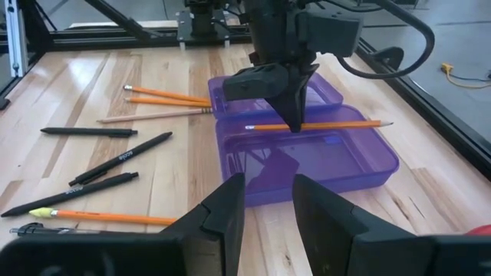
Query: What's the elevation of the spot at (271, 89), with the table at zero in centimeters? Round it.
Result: Its height is 15 cm.
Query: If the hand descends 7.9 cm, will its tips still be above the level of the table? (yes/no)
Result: yes
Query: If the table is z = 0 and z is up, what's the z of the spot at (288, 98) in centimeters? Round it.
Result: It's 10 cm up.
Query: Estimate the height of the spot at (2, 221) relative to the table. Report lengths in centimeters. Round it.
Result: Its height is 0 cm.
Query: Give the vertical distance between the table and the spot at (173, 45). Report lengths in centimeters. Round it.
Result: Its height is 0 cm.
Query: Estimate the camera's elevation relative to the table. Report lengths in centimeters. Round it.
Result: The camera is at 27 cm.
